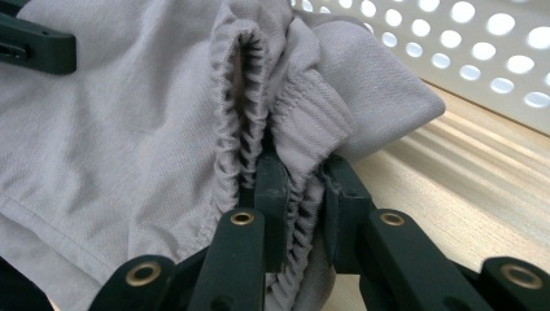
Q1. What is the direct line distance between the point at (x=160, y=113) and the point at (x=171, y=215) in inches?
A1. 2.2

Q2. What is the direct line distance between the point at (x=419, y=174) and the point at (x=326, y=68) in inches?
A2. 3.2

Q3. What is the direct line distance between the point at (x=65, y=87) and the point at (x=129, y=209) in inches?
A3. 3.0

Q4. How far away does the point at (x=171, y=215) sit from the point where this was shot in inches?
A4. 5.4

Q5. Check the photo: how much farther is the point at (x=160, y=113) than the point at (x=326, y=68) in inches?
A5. 1.8

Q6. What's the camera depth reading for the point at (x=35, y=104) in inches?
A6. 6.3

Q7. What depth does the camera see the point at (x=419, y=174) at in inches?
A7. 5.8

